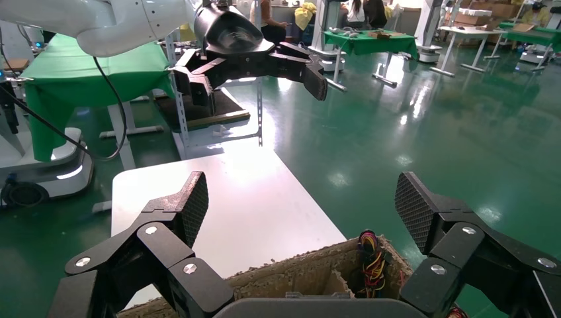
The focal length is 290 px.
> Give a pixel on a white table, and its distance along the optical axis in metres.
[218, 198], 0.9 m
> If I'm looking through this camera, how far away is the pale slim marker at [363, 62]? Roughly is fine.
I don't see a pale slim marker.
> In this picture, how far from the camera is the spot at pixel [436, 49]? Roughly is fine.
4.7 m
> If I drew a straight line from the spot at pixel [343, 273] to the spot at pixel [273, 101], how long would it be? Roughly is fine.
3.1 m
